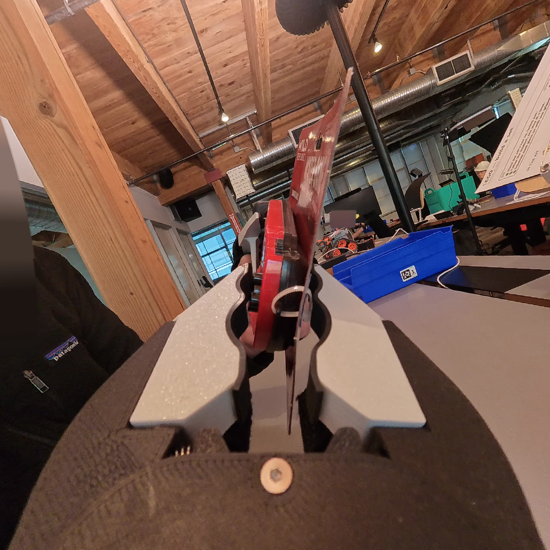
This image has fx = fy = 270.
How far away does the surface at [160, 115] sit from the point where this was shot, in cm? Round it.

384 cm

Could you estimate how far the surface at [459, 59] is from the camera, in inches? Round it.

182 in

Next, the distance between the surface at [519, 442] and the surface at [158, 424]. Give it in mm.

278 mm

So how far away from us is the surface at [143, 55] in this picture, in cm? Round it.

280 cm

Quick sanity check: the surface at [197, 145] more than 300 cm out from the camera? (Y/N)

Y

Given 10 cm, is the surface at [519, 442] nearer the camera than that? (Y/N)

N

